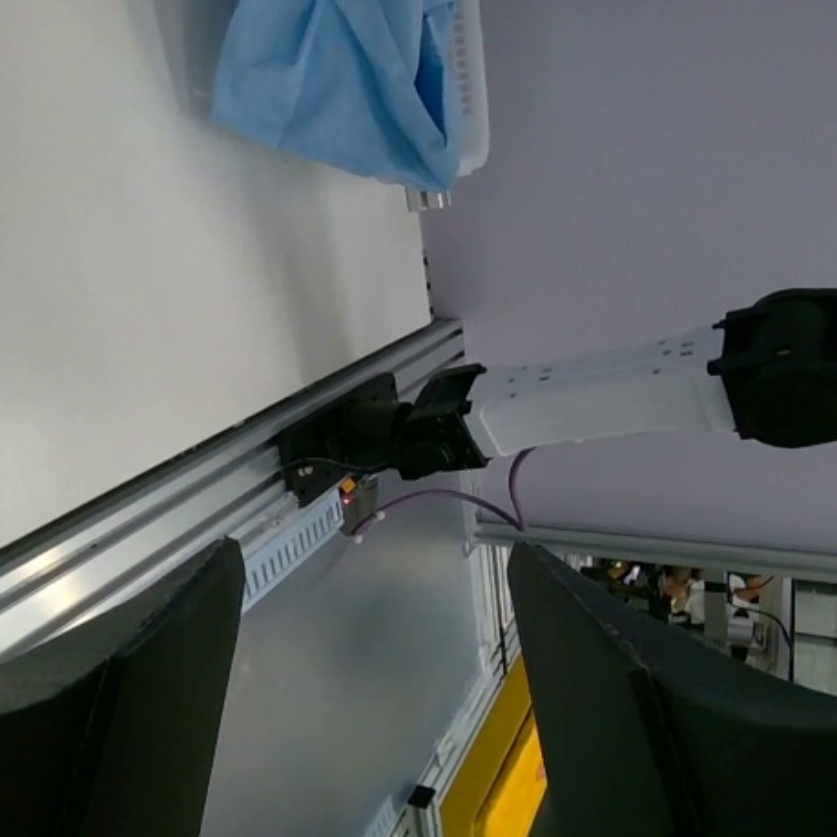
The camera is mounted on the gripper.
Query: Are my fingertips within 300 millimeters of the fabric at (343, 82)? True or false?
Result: false
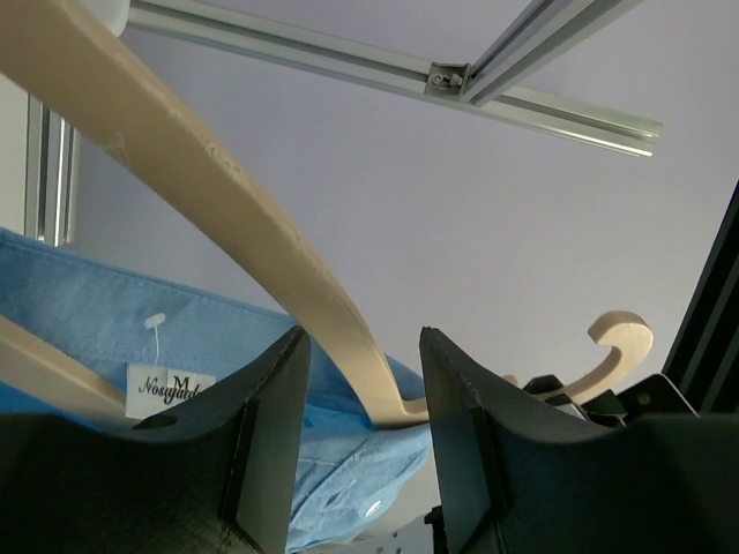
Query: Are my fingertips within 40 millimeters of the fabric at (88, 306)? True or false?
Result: false
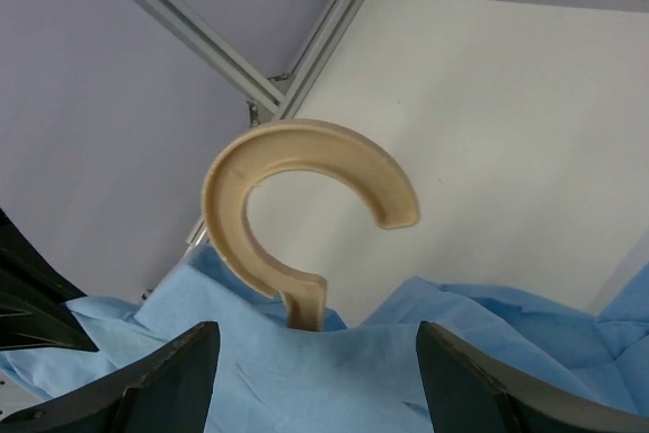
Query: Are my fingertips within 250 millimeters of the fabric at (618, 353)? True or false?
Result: false
